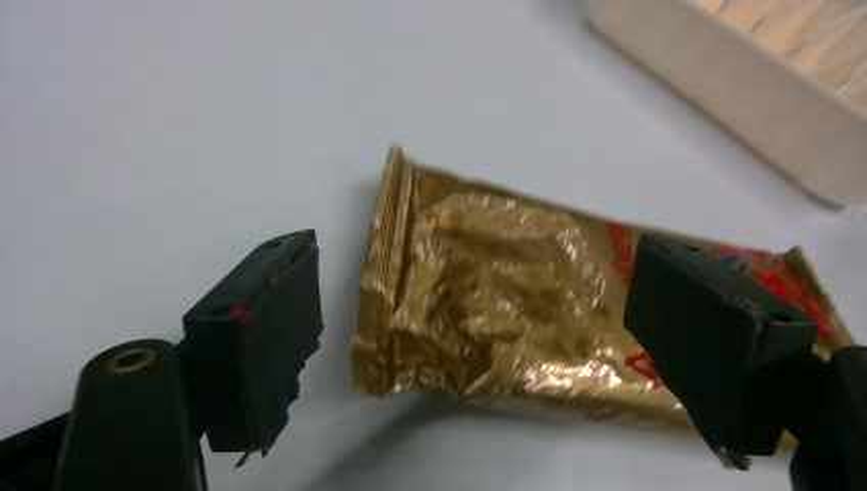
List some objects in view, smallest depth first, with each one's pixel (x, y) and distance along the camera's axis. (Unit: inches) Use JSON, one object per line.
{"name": "gold foil snack bar", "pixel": [469, 291], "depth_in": 5.6}
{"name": "white plastic basket", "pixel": [788, 78], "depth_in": 9.3}

